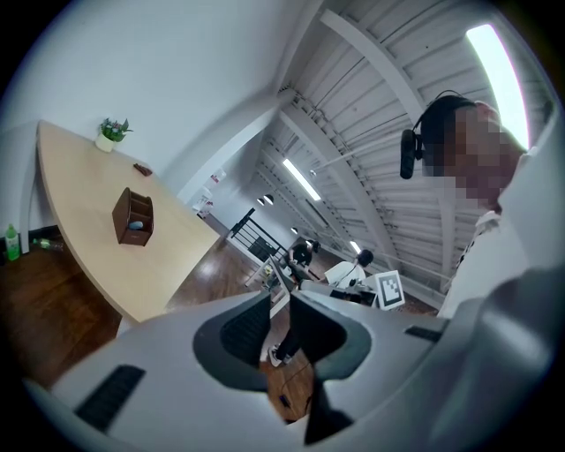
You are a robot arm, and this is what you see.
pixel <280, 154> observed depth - 2.830 m
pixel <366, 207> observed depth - 2.184 m
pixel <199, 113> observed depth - 0.802 m
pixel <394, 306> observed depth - 0.166 m
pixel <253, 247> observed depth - 3.276 m
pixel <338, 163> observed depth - 1.900 m
